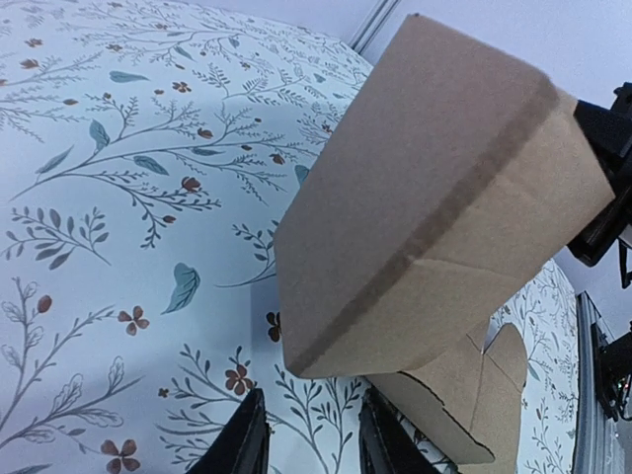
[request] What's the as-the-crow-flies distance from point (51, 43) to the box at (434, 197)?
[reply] 30.8 centimetres
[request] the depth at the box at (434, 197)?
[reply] 6.5 centimetres
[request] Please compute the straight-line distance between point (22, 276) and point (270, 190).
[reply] 15.3 centimetres
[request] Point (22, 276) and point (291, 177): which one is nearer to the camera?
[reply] point (22, 276)
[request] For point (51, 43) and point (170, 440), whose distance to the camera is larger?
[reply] point (51, 43)
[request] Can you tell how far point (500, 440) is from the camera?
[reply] 16.4 centimetres
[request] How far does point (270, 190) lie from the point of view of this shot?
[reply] 21.5 centimetres
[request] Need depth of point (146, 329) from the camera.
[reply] 12.1 centimetres
